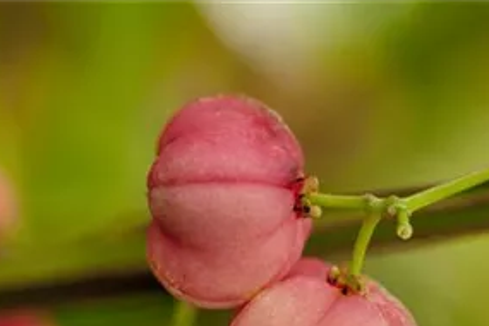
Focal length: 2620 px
**What gripper opening do I need for the lobed pink fruit capsule @ x=225, y=201?**
0.5 inches.

**Now find how far the cluster of pink fruit @ x=271, y=285 is from the lobed pink fruit capsule @ x=225, y=201.**
0.2 inches.

